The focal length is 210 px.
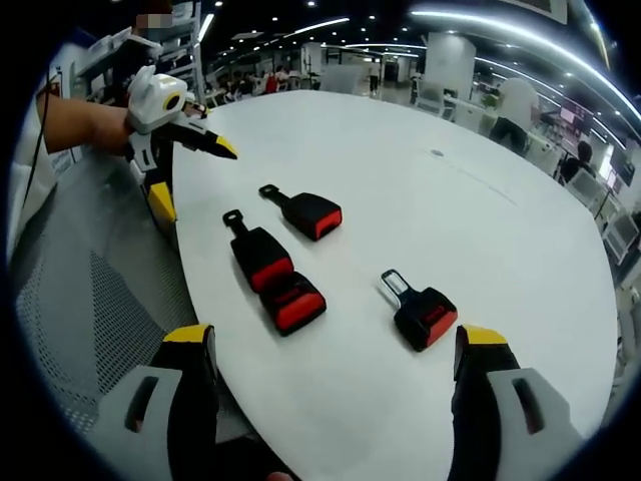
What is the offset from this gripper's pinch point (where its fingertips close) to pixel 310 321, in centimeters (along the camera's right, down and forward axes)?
(-1.8, 1.3, 6.5)

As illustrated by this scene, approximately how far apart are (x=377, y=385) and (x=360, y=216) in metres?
0.229

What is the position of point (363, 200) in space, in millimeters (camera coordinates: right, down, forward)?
(60, -68, 343)

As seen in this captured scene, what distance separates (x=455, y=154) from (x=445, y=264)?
500mm

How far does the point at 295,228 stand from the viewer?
29.1cm

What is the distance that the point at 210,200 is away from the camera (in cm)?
34.5

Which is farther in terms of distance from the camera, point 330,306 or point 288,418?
point 330,306

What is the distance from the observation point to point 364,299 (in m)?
0.215

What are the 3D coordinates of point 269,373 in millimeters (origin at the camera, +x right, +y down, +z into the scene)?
(-50, 116, 158)

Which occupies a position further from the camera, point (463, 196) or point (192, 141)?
point (463, 196)

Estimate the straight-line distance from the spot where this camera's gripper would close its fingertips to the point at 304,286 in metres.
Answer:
0.076

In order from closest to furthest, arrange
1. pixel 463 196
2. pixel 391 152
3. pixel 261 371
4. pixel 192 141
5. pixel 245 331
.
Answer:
pixel 261 371 < pixel 245 331 < pixel 192 141 < pixel 463 196 < pixel 391 152

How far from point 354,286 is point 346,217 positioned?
0.384 ft

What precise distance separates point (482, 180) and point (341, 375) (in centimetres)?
56.9

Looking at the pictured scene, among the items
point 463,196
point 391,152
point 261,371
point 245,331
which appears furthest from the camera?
point 391,152

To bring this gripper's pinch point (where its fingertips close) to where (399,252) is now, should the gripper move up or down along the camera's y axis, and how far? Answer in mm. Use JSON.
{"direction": "up", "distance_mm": 49}

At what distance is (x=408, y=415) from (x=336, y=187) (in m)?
0.349

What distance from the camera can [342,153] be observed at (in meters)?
0.472

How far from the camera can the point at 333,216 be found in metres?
0.273

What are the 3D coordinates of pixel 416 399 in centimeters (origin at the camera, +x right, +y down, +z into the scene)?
(7.9, 13.8, 13.6)

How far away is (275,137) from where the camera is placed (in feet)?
1.816

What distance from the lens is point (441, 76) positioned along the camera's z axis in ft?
7.831

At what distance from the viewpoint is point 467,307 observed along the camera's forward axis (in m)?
0.200

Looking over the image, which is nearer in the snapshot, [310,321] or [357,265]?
[310,321]

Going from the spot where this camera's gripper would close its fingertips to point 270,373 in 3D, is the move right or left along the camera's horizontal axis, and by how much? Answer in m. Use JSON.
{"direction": "left", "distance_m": 0.053}

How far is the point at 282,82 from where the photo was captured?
10.555ft

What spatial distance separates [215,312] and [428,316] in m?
0.214
